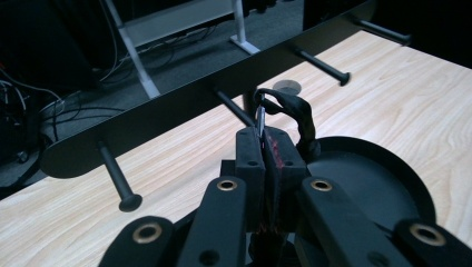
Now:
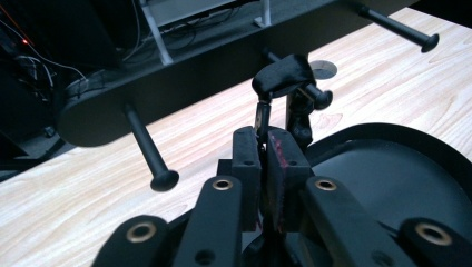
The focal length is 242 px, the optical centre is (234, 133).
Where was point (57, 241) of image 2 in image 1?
out of view
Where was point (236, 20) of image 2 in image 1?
[213, 38]
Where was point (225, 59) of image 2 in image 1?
[182, 98]
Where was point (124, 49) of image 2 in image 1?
[101, 69]
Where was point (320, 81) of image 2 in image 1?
hidden
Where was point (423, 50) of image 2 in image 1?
[342, 84]
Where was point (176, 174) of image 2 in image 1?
[140, 197]
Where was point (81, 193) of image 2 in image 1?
[59, 218]
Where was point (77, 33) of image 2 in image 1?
[52, 56]
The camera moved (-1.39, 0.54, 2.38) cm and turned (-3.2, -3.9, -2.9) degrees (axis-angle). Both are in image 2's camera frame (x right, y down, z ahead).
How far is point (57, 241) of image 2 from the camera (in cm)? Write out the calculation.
In image 1: out of view, so can't triangulate
Depth by eye ~ 26.5 cm
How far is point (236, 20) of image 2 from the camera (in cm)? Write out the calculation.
In image 1: (213, 38)
Lens distortion: small
Without the rotation = (213, 38) rotated by (3.2, 3.9, 2.9) degrees = (234, 22)
Disparity in x = 234 - 236 = -2 px, too small to triangulate
Depth by eye ~ 179.2 cm
